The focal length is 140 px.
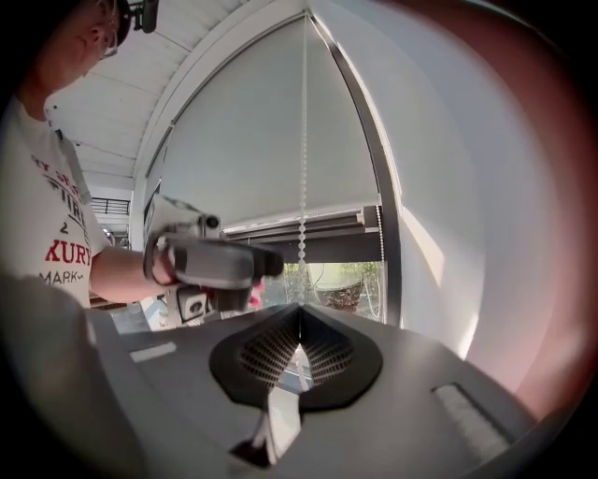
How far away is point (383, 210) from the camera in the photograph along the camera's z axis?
0.287 m

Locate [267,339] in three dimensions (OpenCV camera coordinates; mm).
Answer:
(-20, 58, 68)

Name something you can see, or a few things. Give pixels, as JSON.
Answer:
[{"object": "bead chain", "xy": [302, 187]}]

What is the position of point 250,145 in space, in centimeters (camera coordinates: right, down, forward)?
(-17.5, -30.2, 40.4)

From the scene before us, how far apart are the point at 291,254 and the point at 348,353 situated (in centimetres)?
37.6

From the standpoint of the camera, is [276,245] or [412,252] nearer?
[412,252]

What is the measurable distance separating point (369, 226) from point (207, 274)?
33.3 centimetres

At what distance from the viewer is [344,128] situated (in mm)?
299

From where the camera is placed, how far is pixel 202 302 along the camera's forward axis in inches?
5.27

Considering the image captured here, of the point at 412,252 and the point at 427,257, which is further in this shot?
the point at 412,252

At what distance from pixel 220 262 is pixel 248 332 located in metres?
0.047

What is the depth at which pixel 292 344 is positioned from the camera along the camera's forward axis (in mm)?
92

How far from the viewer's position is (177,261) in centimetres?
8.1

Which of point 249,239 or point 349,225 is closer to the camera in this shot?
point 349,225

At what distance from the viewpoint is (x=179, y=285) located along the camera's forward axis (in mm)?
118

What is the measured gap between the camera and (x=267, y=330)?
0.068 m

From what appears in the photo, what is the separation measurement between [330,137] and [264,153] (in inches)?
7.73

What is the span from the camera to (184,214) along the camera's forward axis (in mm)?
135
